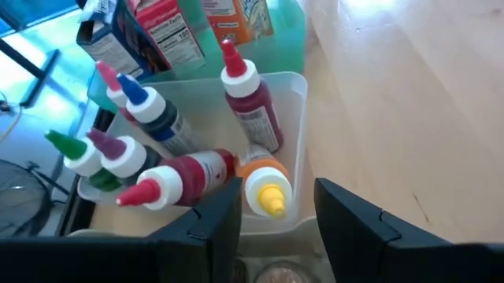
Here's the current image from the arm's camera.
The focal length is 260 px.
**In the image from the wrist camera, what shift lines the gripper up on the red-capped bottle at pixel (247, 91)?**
0.02 m to the left, 0.03 m up.

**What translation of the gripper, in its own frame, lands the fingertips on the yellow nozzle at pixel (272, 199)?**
0.00 m to the left, 0.02 m down, 0.02 m forward.

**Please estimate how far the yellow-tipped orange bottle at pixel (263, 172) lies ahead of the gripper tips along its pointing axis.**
Approx. 0.04 m.

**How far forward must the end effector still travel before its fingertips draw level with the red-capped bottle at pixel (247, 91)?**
Approx. 0.09 m.

